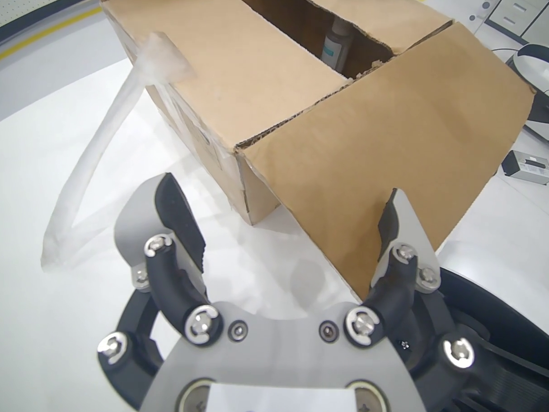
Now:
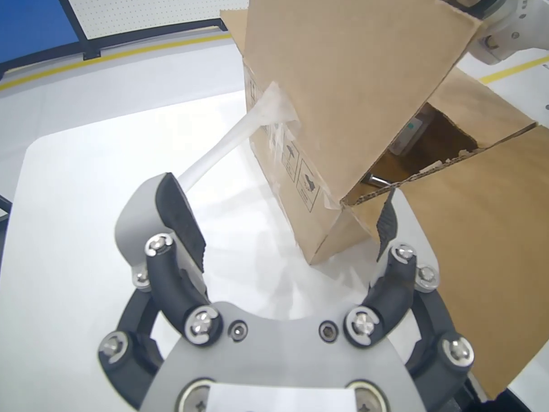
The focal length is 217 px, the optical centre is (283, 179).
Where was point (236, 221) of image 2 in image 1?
hidden
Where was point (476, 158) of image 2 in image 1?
[388, 67]
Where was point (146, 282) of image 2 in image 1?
on the gripper
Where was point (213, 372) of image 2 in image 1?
on the gripper
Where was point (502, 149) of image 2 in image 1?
[418, 51]
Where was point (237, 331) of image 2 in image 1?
on the gripper
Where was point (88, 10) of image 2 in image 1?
out of view
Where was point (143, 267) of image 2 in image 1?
on the gripper
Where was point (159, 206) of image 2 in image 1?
on the gripper
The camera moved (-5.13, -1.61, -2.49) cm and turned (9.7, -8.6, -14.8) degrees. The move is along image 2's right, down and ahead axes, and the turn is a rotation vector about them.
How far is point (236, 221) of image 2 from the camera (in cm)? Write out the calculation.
Same point in image 1: hidden, so can't triangulate
Estimated depth ~ 31.5 cm
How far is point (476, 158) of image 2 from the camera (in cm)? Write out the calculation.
Same point in image 1: (388, 67)
Lens distortion: too large to triangulate
Estimated depth ~ 19.7 cm
